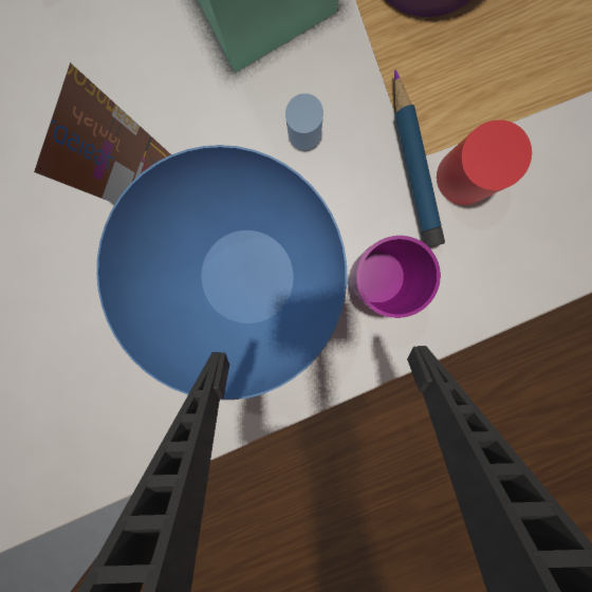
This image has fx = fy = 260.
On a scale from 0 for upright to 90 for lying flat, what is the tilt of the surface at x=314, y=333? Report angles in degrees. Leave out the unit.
20

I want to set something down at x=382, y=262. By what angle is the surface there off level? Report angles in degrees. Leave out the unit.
0

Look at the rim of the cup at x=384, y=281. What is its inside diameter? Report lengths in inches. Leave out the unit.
2

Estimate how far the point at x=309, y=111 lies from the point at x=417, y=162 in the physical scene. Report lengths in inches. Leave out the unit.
3

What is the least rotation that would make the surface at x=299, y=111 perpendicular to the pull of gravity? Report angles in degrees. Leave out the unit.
0

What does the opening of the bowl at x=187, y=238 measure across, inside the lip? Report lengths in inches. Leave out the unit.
5

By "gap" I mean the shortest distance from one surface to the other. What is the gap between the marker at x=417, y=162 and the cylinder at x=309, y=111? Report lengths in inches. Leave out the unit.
2

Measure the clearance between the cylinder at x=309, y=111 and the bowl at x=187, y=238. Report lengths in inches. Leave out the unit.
2

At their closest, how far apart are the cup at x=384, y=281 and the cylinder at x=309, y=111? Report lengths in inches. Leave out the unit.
3

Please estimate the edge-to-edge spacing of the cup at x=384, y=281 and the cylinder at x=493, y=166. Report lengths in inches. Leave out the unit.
2

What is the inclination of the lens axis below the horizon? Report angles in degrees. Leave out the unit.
85

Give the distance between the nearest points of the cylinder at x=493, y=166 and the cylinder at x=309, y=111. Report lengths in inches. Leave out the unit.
4

